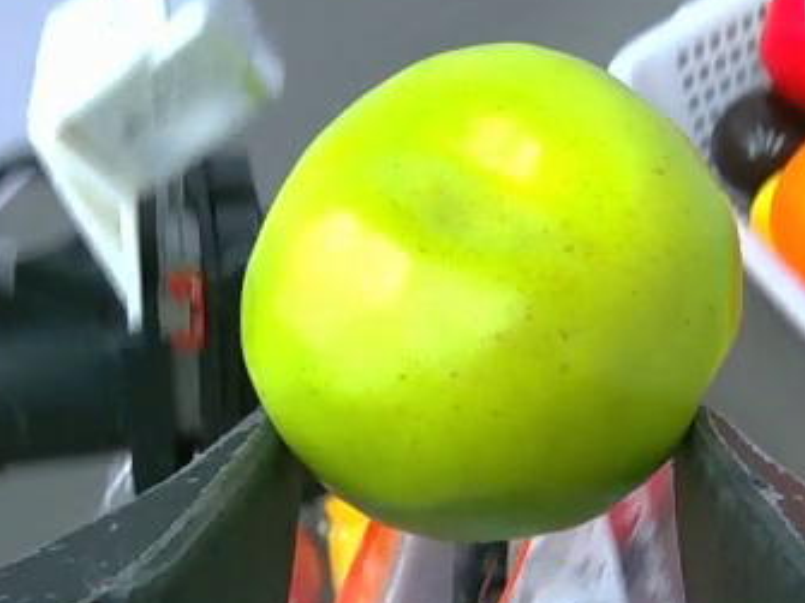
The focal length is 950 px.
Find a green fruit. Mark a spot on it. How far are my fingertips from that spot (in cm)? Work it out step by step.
Where the fingertips would meet: pixel (492, 426), depth ≈ 14.9 cm
Green fruit: pixel (493, 279), depth ≈ 11.5 cm
Forward = object depth - fingertip depth = 11.5 - 14.9 = -3.4 cm
Right of the fingertips ≈ 0.1 cm
Down from the fingertips ≈ -2.2 cm
Distance = √(forward² + right² + down²) = √((-3.4)² + 0.1² + (-2.2)²) = 4.1 cm
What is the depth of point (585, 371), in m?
0.117
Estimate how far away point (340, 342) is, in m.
0.117
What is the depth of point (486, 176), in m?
0.119
